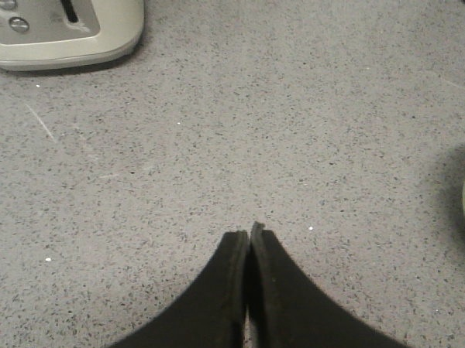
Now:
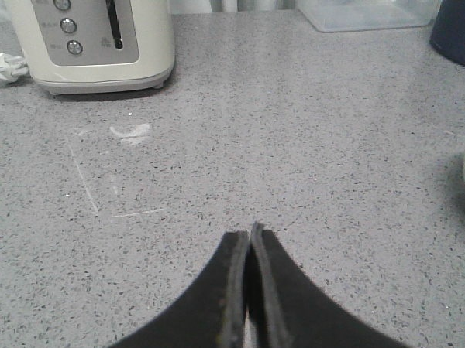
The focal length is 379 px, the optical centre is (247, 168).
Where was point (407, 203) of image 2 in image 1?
[399, 215]
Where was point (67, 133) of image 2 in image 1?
[28, 126]
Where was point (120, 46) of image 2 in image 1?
[75, 20]
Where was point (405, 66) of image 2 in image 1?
[414, 13]
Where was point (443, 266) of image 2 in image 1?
[429, 292]
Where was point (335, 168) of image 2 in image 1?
[327, 170]
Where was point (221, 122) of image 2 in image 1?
[202, 105]
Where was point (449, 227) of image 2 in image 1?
[439, 244]
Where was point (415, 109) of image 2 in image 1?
[420, 81]
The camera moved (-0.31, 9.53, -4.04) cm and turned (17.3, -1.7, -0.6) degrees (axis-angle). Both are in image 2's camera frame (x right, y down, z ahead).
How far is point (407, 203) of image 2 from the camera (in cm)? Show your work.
Match in image 1: (399, 215)
Lens distortion: small
With the camera's turn undone = (399, 215) rotated by (-17.3, 1.7, 0.6) degrees = (426, 343)
Parallax in y = 343 - 203 = 140 px
Pixels from centre = 343 - 168 = 175 px
Depth = (focal length * move down - pixels from centre * move ahead) / parallax = (379 * 9.53 - 175 * (-4.04)) / 140 = (3611.87 - (-707)) / 140 = 4318.87 / 140 = 30.8 cm
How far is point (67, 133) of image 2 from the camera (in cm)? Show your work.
Match in image 1: (28, 126)
Lens distortion: small
With the camera's turn undone = (28, 126) rotated by (-17.3, 1.7, 0.6) degrees = (40, 239)
Parallax in y = 239 - 133 = 106 px
Pixels from centre = 239 - 168 = 71 px
Depth = (focal length * move down - pixels from centre * move ahead) / parallax = (379 * 9.53 - 71 * (-4.04)) / 106 = (3611.87 - (-286.84)) / 106 = 3898.71 / 106 = 36.8 cm
